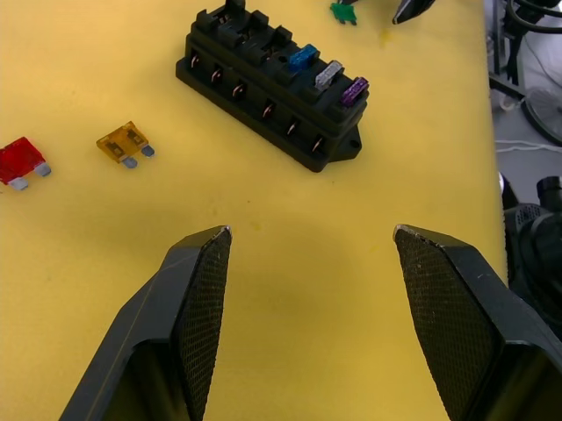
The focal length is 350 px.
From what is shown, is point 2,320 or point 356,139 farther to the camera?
point 356,139

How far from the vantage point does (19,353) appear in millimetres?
114

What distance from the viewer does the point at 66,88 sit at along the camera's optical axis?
0.558 feet

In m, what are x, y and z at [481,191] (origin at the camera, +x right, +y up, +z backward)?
(0.120, 0.010, -0.205)

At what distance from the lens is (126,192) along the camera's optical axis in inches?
5.95

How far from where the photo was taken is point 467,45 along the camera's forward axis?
0.285 m

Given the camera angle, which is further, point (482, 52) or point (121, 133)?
point (482, 52)

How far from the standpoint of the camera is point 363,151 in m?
0.197

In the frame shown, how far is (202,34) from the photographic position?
0.547 feet

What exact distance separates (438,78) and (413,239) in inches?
8.25

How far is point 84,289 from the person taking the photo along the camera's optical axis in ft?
0.421

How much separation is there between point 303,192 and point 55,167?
113mm

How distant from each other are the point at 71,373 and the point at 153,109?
12.3 cm

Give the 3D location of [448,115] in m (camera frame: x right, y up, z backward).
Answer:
(0.113, 0.063, -0.233)

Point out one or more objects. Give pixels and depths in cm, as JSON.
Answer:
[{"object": "blue fuse", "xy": [300, 59], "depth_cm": 16.3}, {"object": "purple fuse", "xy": [353, 90], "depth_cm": 15.9}, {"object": "box", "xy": [269, 89], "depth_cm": 16.6}, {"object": "orange fuse", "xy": [124, 143], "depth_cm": 15.6}, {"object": "grey fuse", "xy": [328, 75], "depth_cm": 16.1}, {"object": "red fuse", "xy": [21, 161], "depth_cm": 13.9}]

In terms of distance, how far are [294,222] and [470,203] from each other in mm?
108

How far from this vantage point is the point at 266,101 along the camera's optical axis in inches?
6.65

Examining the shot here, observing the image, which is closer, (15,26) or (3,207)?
(3,207)
